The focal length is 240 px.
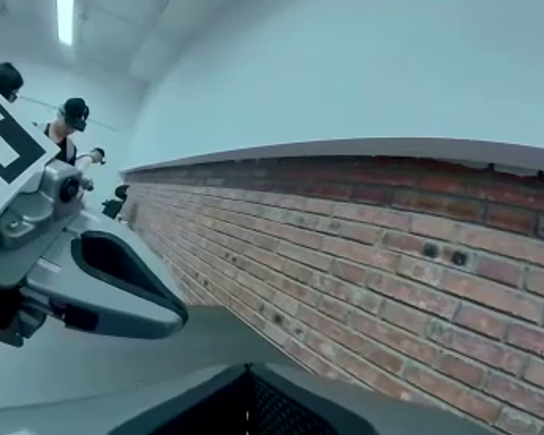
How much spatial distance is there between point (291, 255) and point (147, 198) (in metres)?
2.123

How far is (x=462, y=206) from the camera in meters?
0.507

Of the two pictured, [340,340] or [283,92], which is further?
[283,92]

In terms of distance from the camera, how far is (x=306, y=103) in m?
0.795

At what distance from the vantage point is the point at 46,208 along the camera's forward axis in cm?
11.0

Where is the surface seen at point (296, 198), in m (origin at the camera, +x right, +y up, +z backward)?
(0.092, 0.072, -0.897)

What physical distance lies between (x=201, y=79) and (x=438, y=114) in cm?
169.2

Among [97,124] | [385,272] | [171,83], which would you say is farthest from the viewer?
[97,124]

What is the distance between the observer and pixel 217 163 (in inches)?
55.55

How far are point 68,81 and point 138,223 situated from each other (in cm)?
310.0

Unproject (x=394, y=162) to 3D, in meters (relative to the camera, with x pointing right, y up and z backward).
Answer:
(0.360, 0.168, -0.664)

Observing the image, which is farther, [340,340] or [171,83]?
[171,83]

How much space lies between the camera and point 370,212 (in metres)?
0.680

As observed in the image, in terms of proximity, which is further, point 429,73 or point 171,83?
point 171,83

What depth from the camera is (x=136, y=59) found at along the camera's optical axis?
3.094 meters

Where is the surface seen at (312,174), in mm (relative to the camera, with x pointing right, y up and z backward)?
(148, 158, -872)

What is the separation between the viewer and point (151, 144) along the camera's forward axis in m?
2.303

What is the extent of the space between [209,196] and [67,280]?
131.2 cm

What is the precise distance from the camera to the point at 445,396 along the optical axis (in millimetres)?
392

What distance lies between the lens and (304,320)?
0.725 m

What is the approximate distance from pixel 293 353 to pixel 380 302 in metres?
0.340

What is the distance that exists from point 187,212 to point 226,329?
96.9 centimetres

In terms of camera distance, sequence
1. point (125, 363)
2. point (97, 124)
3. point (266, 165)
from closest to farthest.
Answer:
point (125, 363)
point (266, 165)
point (97, 124)
